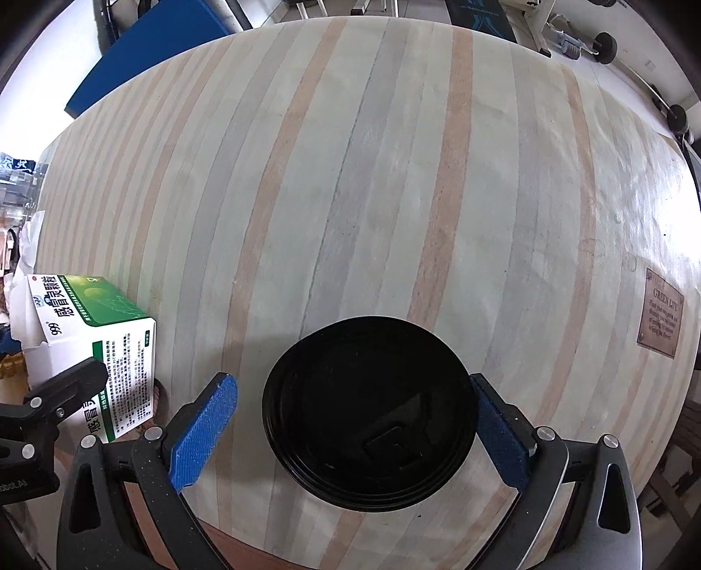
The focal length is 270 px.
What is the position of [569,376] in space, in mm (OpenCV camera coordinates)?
(129, 47, 113)

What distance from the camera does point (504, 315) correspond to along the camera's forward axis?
0.122 metres

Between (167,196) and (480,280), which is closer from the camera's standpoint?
(480,280)

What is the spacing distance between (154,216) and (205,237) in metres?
0.065

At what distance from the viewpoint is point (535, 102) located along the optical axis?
109 millimetres

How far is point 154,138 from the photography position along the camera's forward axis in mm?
164

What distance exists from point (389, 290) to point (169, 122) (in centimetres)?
23.8

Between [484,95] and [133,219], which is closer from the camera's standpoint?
[484,95]

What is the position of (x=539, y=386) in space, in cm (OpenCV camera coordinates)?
(10.6, 5.0, 11.7)

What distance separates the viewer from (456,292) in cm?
12.6

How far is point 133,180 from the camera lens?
16.8 centimetres

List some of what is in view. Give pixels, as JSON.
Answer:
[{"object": "black lid", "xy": [370, 412]}]

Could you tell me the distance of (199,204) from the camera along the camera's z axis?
0.501ft

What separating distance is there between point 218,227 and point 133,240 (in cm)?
10.0

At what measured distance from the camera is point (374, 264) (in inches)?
5.25

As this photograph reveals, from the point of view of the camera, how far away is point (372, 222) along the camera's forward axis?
0.133 m

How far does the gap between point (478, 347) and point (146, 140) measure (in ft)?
1.025
